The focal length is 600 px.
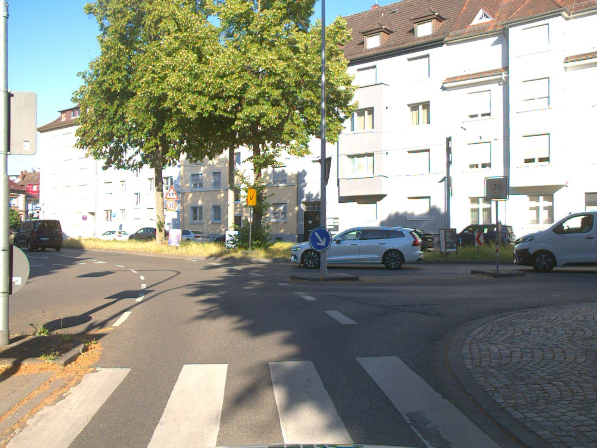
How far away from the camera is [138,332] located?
8722mm

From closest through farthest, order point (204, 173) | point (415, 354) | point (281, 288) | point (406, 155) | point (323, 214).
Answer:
point (415, 354) < point (281, 288) < point (406, 155) < point (323, 214) < point (204, 173)

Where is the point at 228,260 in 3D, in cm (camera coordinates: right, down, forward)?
(-307, 153, 2638)

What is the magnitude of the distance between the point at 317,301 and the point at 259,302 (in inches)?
45.4

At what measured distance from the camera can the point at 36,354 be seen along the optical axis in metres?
6.68

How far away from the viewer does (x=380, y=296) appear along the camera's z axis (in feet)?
41.7

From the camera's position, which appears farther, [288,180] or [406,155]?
[288,180]

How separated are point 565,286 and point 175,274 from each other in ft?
37.8

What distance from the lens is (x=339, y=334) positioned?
8371 mm

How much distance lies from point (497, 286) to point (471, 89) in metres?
27.8

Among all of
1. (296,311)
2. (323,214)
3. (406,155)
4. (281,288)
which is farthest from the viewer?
(323,214)

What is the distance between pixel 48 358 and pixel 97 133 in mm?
30423

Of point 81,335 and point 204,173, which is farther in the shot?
point 204,173

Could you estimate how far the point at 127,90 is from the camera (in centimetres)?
3268

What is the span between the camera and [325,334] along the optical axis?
333 inches

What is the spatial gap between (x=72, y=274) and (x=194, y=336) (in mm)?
13190

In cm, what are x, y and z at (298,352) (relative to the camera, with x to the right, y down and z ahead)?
(0, 149, 734)

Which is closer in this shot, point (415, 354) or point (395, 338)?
point (415, 354)

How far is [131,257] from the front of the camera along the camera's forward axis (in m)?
30.3

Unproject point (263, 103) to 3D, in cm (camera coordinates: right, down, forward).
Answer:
(-160, -524, 2748)

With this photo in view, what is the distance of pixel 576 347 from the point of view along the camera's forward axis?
272 inches

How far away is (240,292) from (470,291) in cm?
533

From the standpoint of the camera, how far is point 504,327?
8.78 metres
